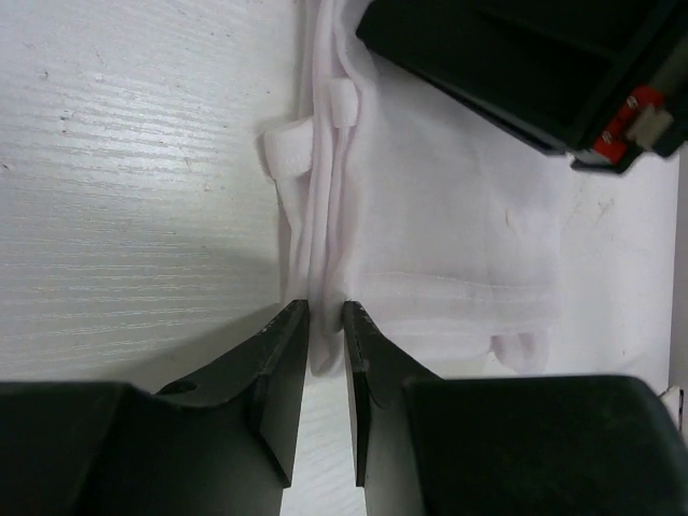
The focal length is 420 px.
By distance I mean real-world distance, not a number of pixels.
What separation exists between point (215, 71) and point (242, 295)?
2.82 inches

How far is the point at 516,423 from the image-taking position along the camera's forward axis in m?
0.03

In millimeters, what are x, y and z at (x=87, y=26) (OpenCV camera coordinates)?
(-64, -62, 107)

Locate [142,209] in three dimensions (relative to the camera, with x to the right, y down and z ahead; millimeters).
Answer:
(-55, -16, 118)

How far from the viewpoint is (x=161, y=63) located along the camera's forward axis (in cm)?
12.0

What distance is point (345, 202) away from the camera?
0.509ft

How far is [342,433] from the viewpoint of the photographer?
0.17 m

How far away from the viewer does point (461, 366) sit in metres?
0.23

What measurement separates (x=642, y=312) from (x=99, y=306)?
1.861ft

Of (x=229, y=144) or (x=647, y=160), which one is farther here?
(x=647, y=160)

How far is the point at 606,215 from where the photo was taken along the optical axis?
38.4cm

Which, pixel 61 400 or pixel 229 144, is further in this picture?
pixel 229 144

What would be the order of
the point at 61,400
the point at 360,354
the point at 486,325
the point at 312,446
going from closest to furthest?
the point at 61,400 → the point at 360,354 → the point at 312,446 → the point at 486,325

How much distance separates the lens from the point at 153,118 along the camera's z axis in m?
0.12

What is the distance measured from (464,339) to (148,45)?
17.4 cm

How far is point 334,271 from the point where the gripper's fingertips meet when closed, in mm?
15

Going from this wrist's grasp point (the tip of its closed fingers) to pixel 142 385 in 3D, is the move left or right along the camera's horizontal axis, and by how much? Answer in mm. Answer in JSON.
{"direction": "left", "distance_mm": 51}

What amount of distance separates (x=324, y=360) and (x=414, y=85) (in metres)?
0.12

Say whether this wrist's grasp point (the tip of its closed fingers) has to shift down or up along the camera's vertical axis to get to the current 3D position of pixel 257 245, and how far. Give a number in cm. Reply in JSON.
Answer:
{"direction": "up", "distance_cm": 2.3}

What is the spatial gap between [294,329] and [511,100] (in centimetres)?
9.2

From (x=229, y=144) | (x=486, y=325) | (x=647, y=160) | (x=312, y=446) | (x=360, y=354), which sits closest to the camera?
(x=360, y=354)

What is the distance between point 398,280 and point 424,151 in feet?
0.19

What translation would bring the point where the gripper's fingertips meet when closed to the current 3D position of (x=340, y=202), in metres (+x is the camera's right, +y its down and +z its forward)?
(0.006, -0.039, 0.005)

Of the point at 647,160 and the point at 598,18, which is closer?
the point at 598,18

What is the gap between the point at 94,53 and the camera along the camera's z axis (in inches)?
4.27

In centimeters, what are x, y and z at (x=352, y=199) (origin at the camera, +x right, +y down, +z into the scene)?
(0.6, -2.4, 15.5)

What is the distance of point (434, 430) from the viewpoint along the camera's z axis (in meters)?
0.04
